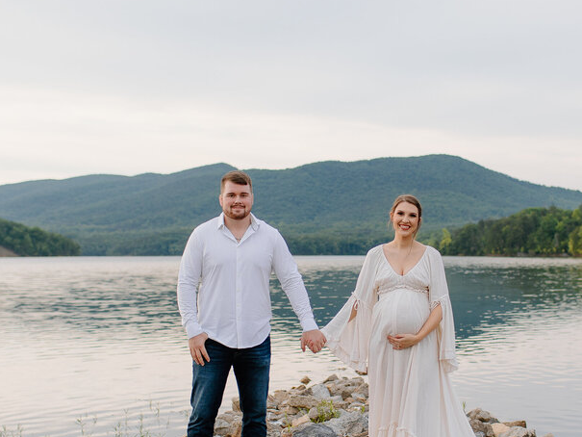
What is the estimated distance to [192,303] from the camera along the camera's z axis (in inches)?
238

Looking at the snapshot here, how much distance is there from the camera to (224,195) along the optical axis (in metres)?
6.08

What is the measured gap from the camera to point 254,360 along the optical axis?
19.9ft

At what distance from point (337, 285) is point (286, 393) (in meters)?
40.2

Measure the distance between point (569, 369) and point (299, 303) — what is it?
500 inches

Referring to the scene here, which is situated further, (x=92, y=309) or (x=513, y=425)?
(x=92, y=309)

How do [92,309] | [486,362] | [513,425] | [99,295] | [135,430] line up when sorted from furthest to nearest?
[99,295] → [92,309] → [486,362] → [135,430] → [513,425]

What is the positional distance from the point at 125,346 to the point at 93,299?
69.3ft

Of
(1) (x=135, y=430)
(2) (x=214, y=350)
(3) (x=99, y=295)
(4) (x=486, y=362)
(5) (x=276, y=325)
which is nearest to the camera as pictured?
(2) (x=214, y=350)

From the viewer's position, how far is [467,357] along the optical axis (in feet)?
62.7

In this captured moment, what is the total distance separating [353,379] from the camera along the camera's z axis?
14.9 m

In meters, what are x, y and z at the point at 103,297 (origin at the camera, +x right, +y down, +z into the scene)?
(-11.00, 4.71, 44.21)

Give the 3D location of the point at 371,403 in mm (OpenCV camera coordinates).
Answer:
(698, 1592, 6220)

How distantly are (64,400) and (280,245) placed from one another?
9910 millimetres

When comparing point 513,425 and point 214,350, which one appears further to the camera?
point 513,425

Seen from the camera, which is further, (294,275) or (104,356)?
(104,356)

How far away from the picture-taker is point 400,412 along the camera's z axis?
606 cm

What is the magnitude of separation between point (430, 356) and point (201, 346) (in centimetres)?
189

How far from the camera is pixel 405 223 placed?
233 inches

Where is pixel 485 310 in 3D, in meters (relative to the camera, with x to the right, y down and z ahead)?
(8.75, 4.14, 32.19)

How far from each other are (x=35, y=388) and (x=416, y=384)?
12125 millimetres

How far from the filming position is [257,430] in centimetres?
630

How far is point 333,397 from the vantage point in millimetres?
12870
